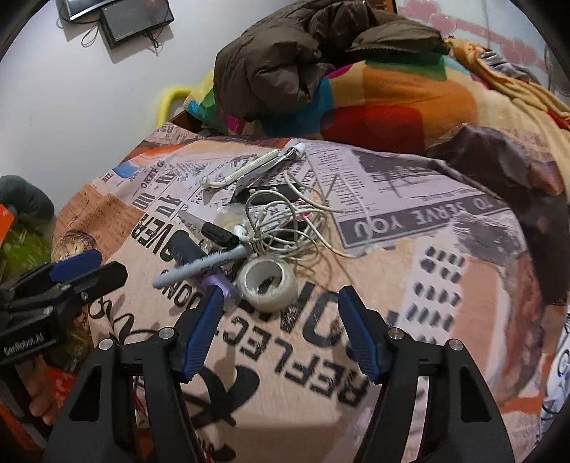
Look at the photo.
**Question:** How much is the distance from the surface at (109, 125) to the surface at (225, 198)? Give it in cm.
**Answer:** 110.9 cm

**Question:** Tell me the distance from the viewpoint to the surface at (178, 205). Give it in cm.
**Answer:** 26.8 cm

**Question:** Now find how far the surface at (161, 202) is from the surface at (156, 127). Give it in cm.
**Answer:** 106.7 cm

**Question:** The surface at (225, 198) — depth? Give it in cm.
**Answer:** 24.4 cm

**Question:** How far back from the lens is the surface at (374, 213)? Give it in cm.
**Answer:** 18.1 cm

